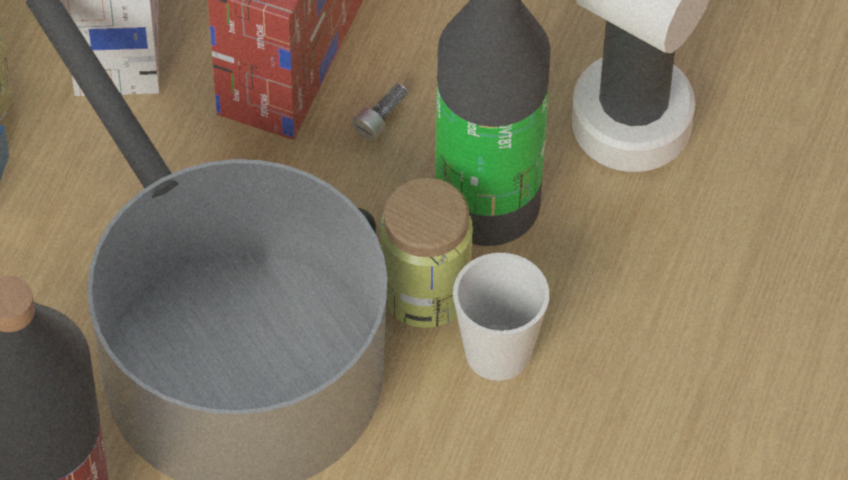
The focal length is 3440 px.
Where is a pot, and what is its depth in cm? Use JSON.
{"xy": [229, 304], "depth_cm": 241.5}
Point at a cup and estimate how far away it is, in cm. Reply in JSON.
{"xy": [500, 313], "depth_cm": 239.8}
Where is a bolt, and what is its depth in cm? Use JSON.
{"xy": [376, 116], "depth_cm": 248.1}
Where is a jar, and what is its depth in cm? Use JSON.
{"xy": [424, 250], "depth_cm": 232.4}
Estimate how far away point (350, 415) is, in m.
2.32
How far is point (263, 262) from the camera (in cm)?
243.4
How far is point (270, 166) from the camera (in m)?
2.35
